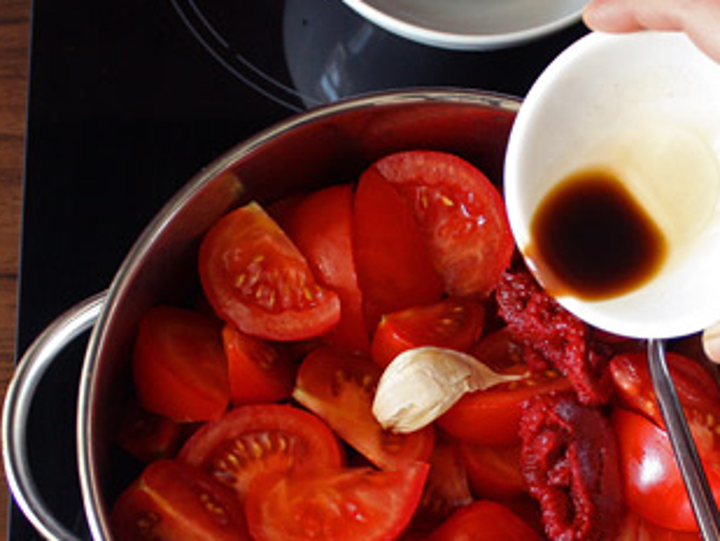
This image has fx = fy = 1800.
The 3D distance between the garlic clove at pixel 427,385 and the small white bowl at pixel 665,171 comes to 0.113 meters.
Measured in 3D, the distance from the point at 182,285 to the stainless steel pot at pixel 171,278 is 0.012 meters.
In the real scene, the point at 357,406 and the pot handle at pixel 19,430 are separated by 0.113 meters, point to point.
